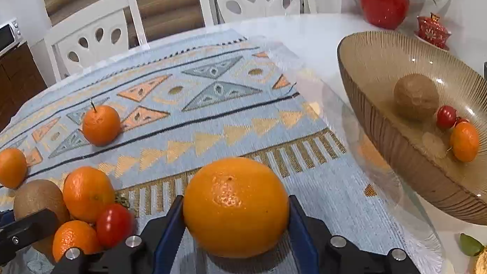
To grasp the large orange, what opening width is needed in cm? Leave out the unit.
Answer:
5.4
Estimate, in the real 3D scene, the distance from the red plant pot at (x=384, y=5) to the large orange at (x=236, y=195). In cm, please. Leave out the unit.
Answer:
62.1
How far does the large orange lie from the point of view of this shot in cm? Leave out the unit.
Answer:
9.7
